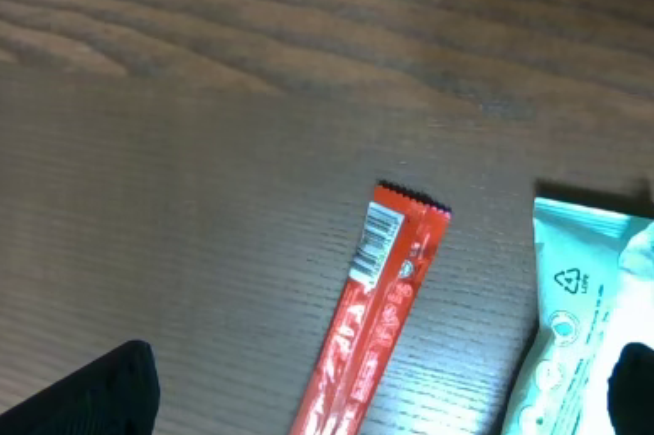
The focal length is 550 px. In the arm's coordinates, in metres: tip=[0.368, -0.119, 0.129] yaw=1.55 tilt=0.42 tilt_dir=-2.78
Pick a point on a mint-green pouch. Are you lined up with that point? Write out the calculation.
Mint-green pouch: at (649, 284)
Going straight down, the gripper lands at: (427, 240)
Error right in the image ≈ 0.081 m
Error up in the image ≈ -0.008 m
Image right, in the arm's axes = (cos(yaw), sin(yaw)) = (cos(1.55), sin(1.55)) = (0.021, 1.000)
Image up, in the arm's axes = (-sin(yaw), cos(yaw)) = (-1.000, 0.021)
Move = error right · image right + error up · image up = 0.081 · (0.021, 1.000) + (-0.008) · (-1.000, 0.021) = (0.010, 0.081) m
Goal = tip + move = (0.368, -0.119) + (0.010, 0.081) = (0.378, -0.038) m
Length of the move = √(0.010² + 0.081²) = 0.082 m
Lined up (within 0.02 m)? 0.082 ≥ 0.02, so no
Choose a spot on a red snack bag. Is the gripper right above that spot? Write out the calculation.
Red snack bag: at (405, 223)
Going straight down, the gripper lands at: (427, 240)
Error right in the image ≈ -0.009 m
Error up in the image ≈ 0.007 m
Image right, in the arm's axes = (cos(yaw), sin(yaw)) = (cos(1.55), sin(1.55)) = (0.021, 1.000)
Image up, in the arm's axes = (-sin(yaw), cos(yaw)) = (-1.000, 0.021)
Move = error right · image right + error up · image up = -0.009 · (0.021, 1.000) + 0.007 · (-1.000, 0.021) = (-0.007, -0.009) m
Goal = tip + move = (0.368, -0.119) + (-0.007, -0.009) = (0.361, -0.128) m
Length of the move = √((-0.007)² + (-0.009)²) = 0.011 m
Lined up (within 0.02 m)? 0.011 < 0.02, so yes
